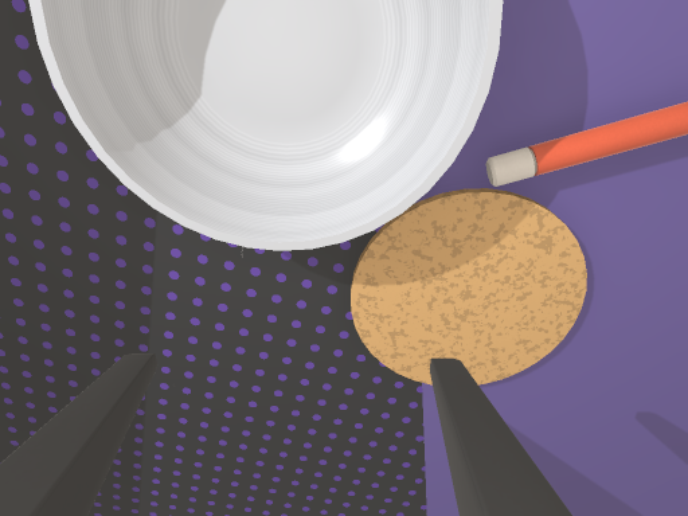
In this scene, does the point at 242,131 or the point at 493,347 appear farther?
the point at 493,347

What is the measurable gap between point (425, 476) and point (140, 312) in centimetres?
16.5

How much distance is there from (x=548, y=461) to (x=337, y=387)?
11.7cm

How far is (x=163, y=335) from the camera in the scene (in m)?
0.193

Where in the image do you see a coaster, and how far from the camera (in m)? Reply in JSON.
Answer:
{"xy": [468, 285], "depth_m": 0.171}

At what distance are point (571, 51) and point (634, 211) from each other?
2.47 inches

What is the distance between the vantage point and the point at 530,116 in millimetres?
144

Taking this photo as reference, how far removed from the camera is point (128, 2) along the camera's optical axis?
122 millimetres

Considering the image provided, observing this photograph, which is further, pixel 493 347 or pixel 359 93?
pixel 493 347

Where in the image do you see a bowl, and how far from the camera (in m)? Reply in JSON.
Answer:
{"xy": [273, 105], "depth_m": 0.141}

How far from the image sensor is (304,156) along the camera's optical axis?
0.481 ft

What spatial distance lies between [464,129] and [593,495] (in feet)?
0.733

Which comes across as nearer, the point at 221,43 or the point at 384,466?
the point at 221,43

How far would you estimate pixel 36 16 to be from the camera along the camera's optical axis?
4.28 inches

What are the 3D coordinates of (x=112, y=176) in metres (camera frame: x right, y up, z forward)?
(-0.083, 0.029, 0.159)

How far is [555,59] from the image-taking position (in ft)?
0.447

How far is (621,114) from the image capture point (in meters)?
0.143

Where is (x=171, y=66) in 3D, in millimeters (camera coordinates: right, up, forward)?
(-52, 58, 135)

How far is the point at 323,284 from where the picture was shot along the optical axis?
17.8 cm
